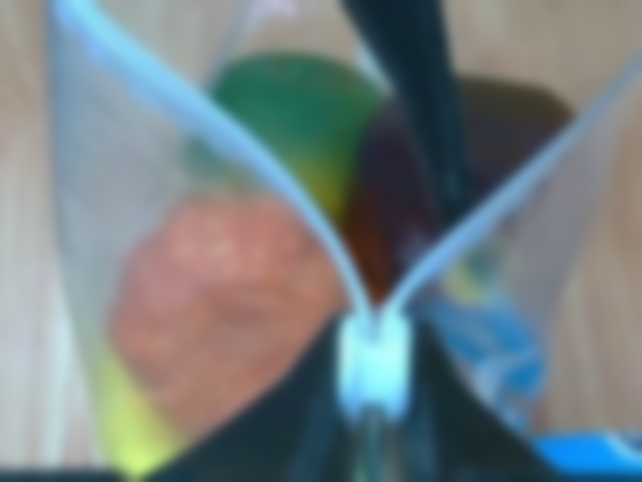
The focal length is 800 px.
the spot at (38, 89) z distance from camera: 0.42 m
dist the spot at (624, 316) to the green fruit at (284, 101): 0.22 m
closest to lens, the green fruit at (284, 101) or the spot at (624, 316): the green fruit at (284, 101)
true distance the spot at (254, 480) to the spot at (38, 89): 0.39 m
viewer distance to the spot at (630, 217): 0.40 m
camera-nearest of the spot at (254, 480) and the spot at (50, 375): the spot at (254, 480)
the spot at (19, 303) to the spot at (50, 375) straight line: 0.04 m
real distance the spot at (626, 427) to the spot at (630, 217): 0.11 m
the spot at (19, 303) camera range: 0.38 m
